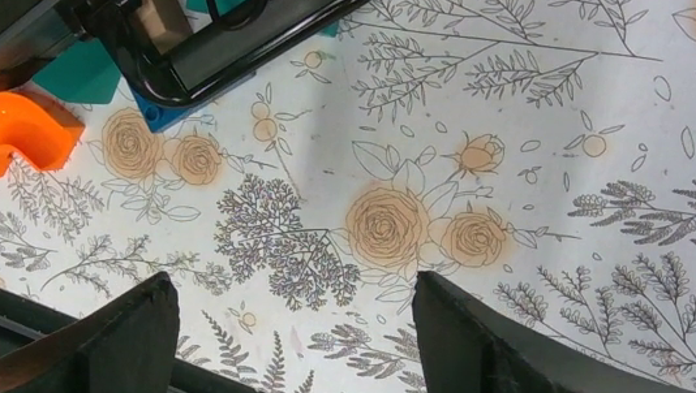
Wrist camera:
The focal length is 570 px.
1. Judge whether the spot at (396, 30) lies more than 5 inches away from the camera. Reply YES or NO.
YES.
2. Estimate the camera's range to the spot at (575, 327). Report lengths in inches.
10.3 inches.
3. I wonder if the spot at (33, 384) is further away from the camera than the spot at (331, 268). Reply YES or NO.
NO.
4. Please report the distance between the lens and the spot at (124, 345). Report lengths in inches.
4.0 inches.
